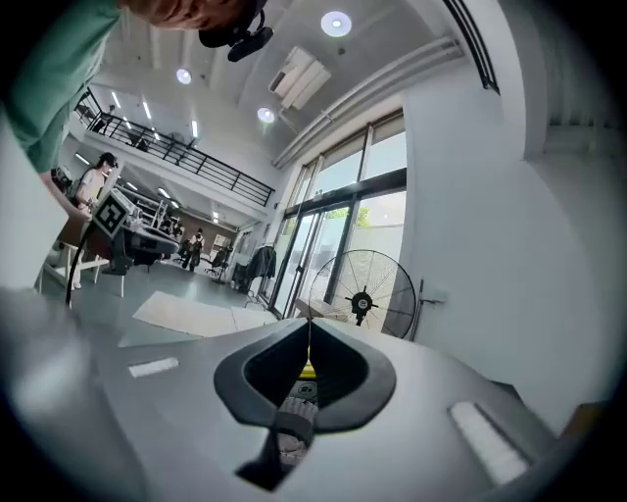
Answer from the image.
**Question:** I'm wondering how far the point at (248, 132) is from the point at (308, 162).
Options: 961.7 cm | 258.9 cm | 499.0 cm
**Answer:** 258.9 cm

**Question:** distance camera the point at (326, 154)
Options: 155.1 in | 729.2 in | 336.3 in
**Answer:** 155.1 in

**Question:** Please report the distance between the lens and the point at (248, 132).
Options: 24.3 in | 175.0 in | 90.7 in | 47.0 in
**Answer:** 175.0 in

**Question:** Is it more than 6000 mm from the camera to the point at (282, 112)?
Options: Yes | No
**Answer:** No

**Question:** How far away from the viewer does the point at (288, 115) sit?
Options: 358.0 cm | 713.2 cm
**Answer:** 358.0 cm

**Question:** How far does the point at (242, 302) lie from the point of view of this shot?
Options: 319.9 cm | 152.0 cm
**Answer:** 319.9 cm

